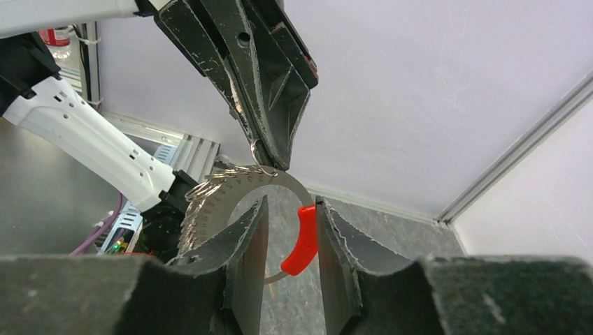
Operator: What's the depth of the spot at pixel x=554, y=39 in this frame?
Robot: 600 millimetres
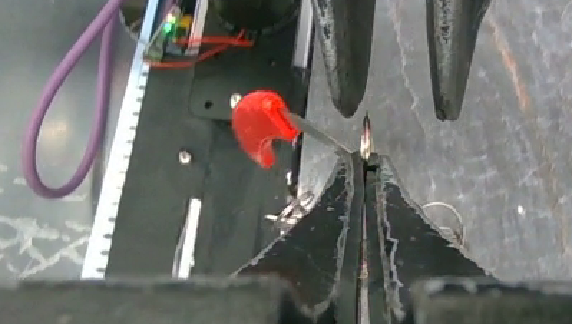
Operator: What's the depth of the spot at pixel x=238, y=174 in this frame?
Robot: 445 millimetres
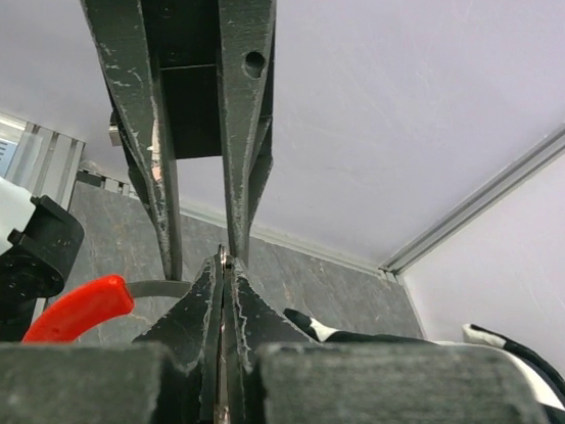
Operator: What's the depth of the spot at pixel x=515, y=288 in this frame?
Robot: 830 millimetres
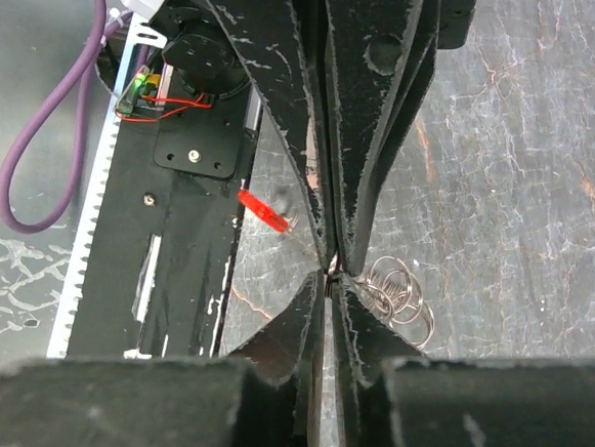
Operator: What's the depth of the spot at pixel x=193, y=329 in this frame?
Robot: 376 millimetres
